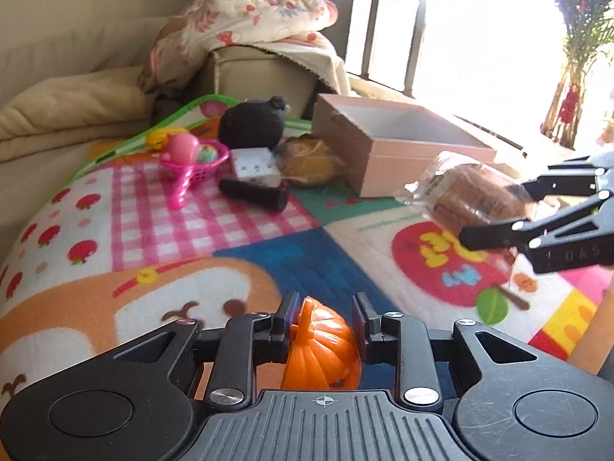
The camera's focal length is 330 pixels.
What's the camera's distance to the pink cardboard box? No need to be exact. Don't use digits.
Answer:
thirty-three centimetres
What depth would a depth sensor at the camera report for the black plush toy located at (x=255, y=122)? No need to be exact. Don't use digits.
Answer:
forty centimetres
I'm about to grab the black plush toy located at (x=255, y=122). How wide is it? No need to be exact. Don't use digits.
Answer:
eight centimetres
